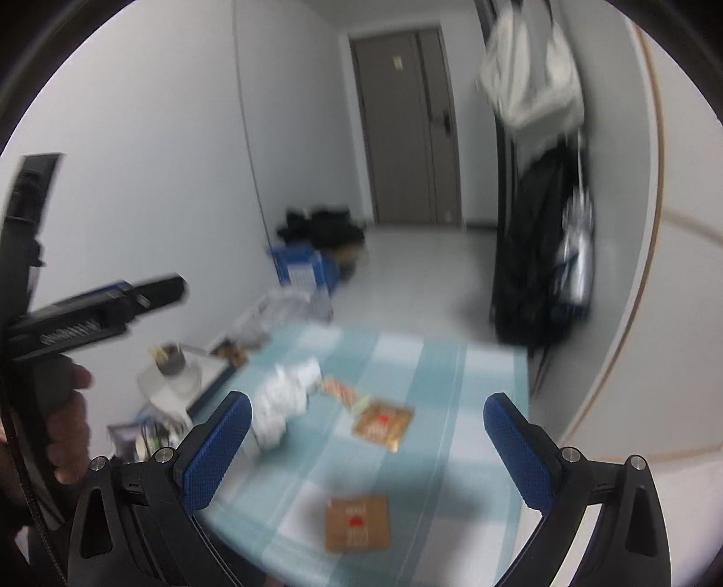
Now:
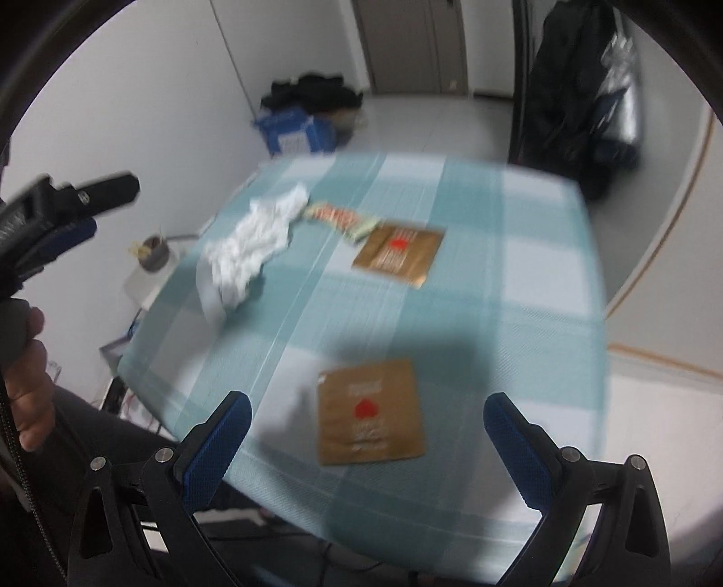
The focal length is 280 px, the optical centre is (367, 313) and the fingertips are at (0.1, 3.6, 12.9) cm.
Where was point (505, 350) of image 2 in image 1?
[448, 489]
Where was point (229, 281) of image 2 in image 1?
[263, 429]
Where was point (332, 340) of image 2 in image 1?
[336, 481]
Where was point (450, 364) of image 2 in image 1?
[410, 497]
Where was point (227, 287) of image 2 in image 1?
[262, 433]
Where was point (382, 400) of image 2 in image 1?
[366, 517]
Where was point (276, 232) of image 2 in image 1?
[298, 399]
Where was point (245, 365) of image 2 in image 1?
[275, 488]
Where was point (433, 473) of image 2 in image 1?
[396, 558]
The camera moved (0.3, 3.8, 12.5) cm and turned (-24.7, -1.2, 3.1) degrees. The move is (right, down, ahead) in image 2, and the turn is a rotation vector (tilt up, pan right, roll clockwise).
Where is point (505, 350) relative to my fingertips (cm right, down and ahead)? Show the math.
Match in image 1: (448, 489)
Lens distortion: large, but it mostly cancels out here
Corrected for the turn = (448, 489) rotated by (24.7, 1.2, -3.1) degrees = (447, 346)
Parallax in x = 447 - 505 = -58 px
Pixels from centre = 447 - 367 = 80 px
Depth = (focal length × move right - pixels from centre × move ahead) / parallax = (280 × 0.3 - 80 × 12.5) / (-58) = (84 - 1000) / (-58) = -916 / (-58) = 15.8 cm
Right of the camera ≈ 8.5 cm
Down from the camera ≈ 2.2 cm
From the fingertips = (right, down, depth) - fingertips = (8.5, 2.2, 15.8) - (0.1, 3.6, 12.9) = (8.4, -1.4, 2.9) cm
Would closing now pinch that exact spot? no
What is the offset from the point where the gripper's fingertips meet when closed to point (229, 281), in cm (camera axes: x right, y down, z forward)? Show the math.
Match in image 1: (263, 429)
Lens distortion: large, but it mostly cancels out here
Corrected for the turn = (263, 429) rotated by (24.7, 1.2, -3.1) degrees = (280, 307)
Parallax in x = 280 - 229 = 51 px
Pixels from centre = 280 - 367 = -87 px
Depth = (focal length × move right - pixels from centre × move ahead) / parallax = (280 × 0.3 - (-87) × 12.5) / 51 = (84 - (-1087.5)) / 51 = 1171.5 / 51 = 23.0 cm
Right of the camera ≈ -12.6 cm
Down from the camera ≈ -2.9 cm
From the fingertips = (right, down, depth) - fingertips = (-12.6, -2.9, 23.0) - (0.1, 3.6, 12.9) = (-12.7, -6.5, 10.1) cm
Would closing now pinch that exact spot? no
